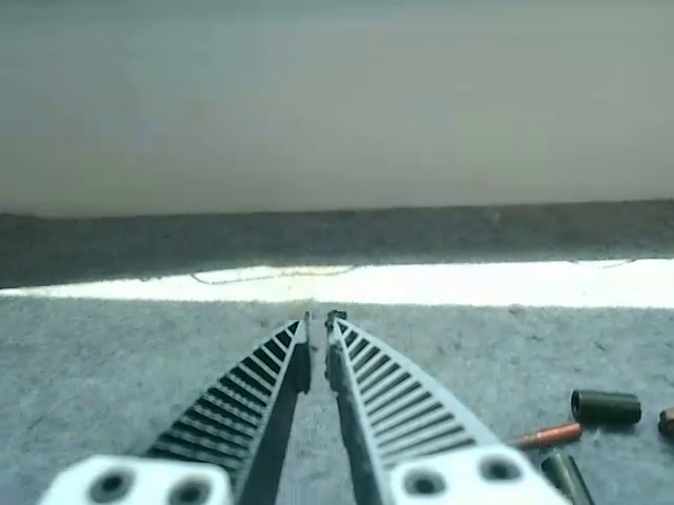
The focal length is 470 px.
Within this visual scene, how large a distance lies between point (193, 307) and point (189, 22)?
260mm

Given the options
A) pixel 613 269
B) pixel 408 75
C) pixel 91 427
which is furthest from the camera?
pixel 408 75

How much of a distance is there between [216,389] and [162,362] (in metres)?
0.287

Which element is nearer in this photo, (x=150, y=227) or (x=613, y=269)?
(x=613, y=269)

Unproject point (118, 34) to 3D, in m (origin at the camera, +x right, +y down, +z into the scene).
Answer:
(-0.204, -0.204, 0.446)

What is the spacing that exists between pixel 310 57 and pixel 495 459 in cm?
43.3

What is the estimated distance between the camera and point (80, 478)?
7.4 centimetres

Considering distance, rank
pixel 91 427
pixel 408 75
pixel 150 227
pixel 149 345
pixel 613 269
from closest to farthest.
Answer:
pixel 91 427, pixel 149 345, pixel 613 269, pixel 408 75, pixel 150 227

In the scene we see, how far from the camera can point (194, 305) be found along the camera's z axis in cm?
41.1

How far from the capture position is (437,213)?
51.3 centimetres

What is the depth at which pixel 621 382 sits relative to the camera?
12.39 inches

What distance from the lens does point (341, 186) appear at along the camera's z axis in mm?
520

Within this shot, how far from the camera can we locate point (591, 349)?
34.0 centimetres

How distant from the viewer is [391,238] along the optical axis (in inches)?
18.82

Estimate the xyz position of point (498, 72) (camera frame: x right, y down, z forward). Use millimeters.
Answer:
(151, -168, 446)

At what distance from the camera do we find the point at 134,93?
0.476 m

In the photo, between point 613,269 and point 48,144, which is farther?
point 48,144

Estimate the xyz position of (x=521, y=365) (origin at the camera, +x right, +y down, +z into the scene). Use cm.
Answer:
(12.9, 7.9, 33.2)

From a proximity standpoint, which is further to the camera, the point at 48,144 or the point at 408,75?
the point at 48,144

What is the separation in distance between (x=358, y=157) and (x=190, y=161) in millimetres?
182

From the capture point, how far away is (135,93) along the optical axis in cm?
47.6

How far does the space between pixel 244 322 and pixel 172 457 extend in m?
0.311

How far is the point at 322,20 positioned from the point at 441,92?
5.10 inches
